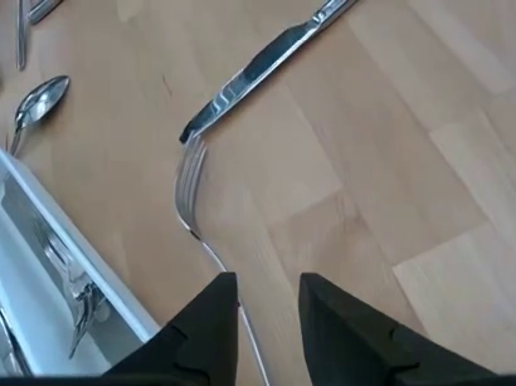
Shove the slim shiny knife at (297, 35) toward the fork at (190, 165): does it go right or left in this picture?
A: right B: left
B
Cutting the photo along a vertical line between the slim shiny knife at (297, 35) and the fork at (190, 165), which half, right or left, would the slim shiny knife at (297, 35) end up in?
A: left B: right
B
